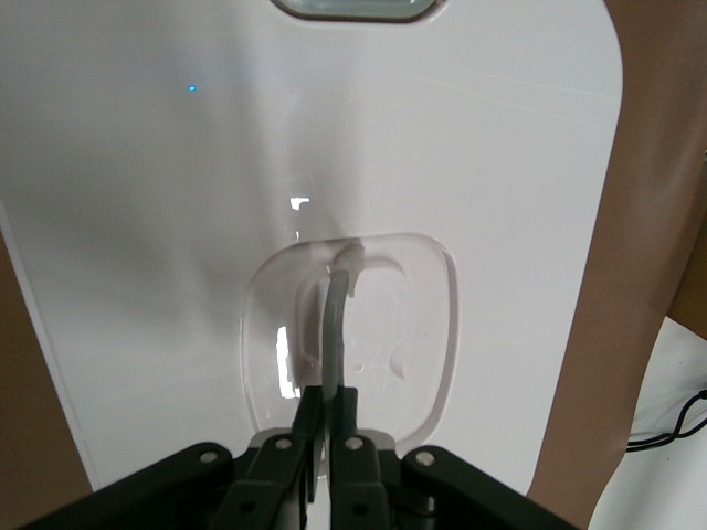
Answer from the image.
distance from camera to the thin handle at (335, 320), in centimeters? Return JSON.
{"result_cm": 17.0}
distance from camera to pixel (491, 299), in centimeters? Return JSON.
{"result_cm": 22.3}
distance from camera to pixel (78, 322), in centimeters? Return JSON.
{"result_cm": 17.7}
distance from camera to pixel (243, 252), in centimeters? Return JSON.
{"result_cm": 18.6}
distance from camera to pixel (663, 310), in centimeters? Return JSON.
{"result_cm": 52.7}
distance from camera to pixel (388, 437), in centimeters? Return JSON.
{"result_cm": 15.0}
